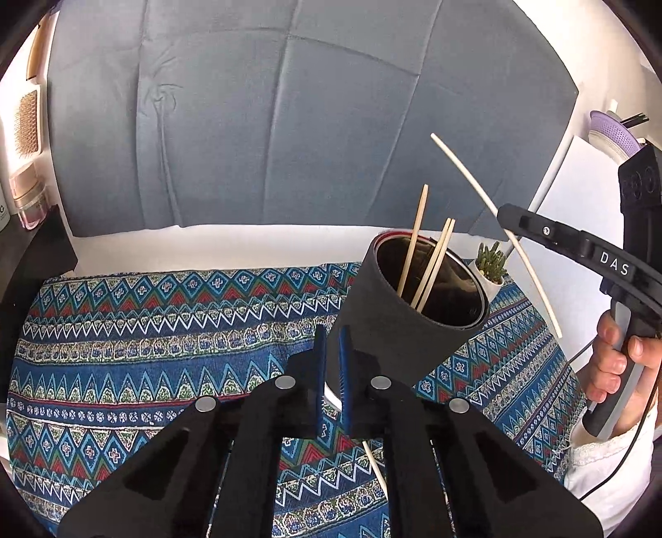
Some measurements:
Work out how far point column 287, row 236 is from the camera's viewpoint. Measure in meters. I'd say 0.456 meters.
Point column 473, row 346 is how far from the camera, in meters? Depth: 0.353 meters.
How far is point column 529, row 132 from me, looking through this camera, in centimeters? I'd estimate 41.5 centimeters.
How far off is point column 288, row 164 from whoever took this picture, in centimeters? Approximately 35.8 centimeters.
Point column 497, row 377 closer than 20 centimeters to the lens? No.
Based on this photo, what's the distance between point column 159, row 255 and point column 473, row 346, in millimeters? That's roughly 562 millimeters.
